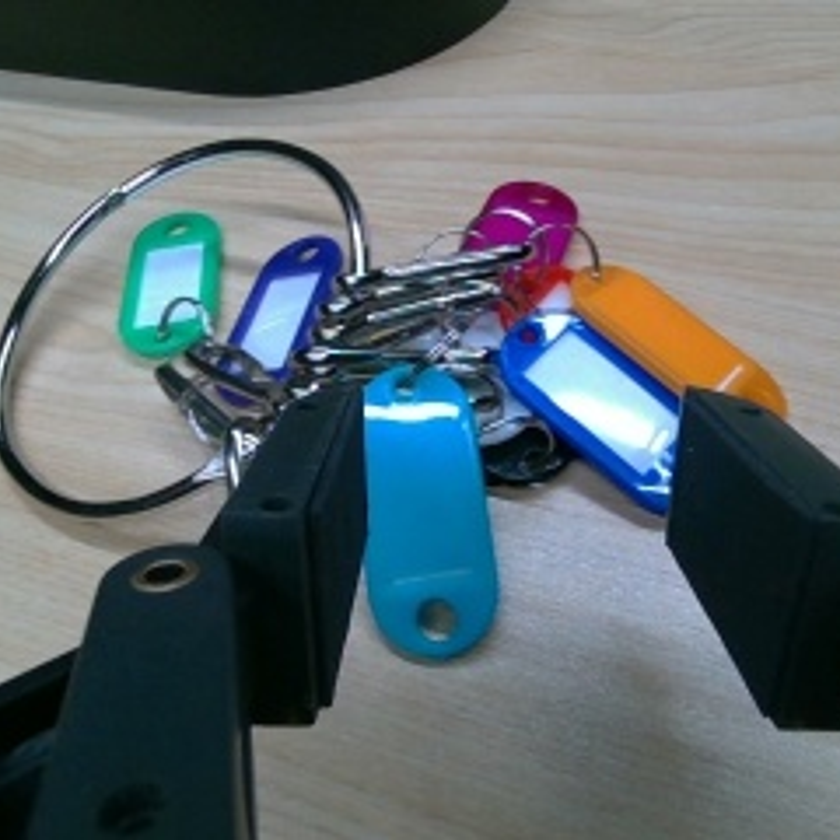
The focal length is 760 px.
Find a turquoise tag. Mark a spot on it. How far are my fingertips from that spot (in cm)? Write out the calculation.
Where the fingertips would meet: at (517, 464), depth ≈ 11.2 cm
Turquoise tag: at (421, 516), depth ≈ 12.3 cm
Ahead = object depth - fingertip depth = 12.3 - 11.2 = 1.1 cm
Right of the fingertips ≈ -1.5 cm
Down from the fingertips ≈ 0.9 cm
Total distance = √(ahead² + right² + down²) = √(1.1² + (-1.5)² + 0.9²) = 2.1 cm
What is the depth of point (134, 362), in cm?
16.6
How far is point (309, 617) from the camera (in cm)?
7.2
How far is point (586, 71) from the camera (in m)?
0.218
